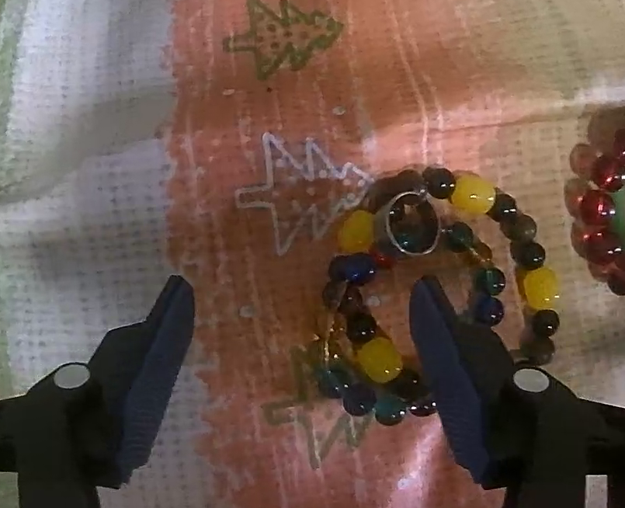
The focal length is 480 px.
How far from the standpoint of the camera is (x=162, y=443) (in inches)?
5.31

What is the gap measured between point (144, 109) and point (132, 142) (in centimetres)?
1.7

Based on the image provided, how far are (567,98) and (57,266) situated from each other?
0.589ft

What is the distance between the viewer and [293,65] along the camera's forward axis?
154mm

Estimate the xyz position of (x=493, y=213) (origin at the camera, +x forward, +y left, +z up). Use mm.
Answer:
(147, -59, 12)

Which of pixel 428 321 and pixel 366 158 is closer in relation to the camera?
pixel 428 321

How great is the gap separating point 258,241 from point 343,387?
0.169 feet

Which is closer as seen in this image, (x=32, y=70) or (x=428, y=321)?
(x=428, y=321)

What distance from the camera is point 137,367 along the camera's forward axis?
0.084m

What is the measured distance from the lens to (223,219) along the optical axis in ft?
0.468

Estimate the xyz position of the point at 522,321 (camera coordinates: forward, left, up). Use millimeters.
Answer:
(146, -68, -24)

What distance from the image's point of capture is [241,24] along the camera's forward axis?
154 millimetres

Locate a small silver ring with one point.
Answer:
[410,229]

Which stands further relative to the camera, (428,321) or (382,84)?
(382,84)

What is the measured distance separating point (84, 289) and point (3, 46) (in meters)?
0.105

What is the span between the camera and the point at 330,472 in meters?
0.138

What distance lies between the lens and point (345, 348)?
0.142 m

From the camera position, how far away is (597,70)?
14.3cm
